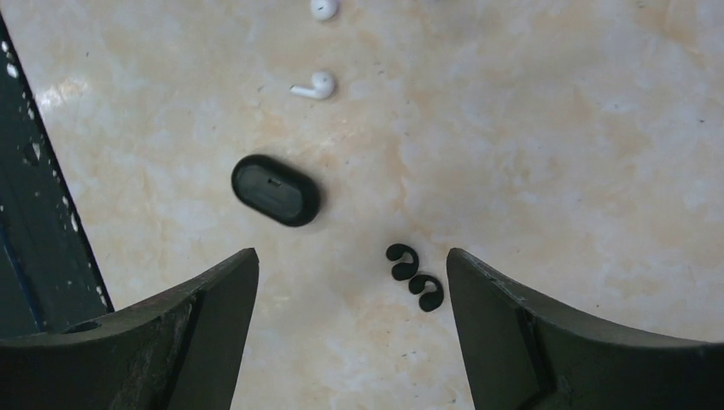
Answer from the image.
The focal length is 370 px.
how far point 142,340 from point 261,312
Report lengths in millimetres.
233 millimetres
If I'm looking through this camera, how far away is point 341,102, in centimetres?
26.5 centimetres
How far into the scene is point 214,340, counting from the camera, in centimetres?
10.2 centimetres
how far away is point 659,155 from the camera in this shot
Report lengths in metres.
0.248 metres
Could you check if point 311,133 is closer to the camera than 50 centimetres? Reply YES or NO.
YES
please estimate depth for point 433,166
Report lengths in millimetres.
264 millimetres
